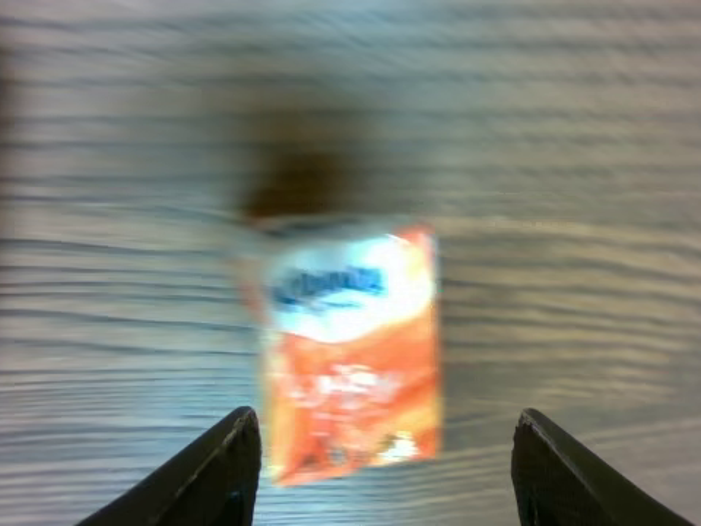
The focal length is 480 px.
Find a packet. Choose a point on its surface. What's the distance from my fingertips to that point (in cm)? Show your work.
Where the fingertips would meet: pixel (383, 435), depth ≈ 9.5 cm
Packet: pixel (338, 272), depth ≈ 12.4 cm
Ahead = object depth − fingertip depth = 12.4 − 9.5 = 2.9 cm
Right of the fingertips ≈ -1.2 cm
Down from the fingertips ≈ -3.2 cm
Total distance = √(ahead² + right² + down²) = √(2.9² + (-1.2)² + (-3.2)²) = 4.5 cm
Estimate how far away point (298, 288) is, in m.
0.124
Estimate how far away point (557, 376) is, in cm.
17.4
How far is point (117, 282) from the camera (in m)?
0.139
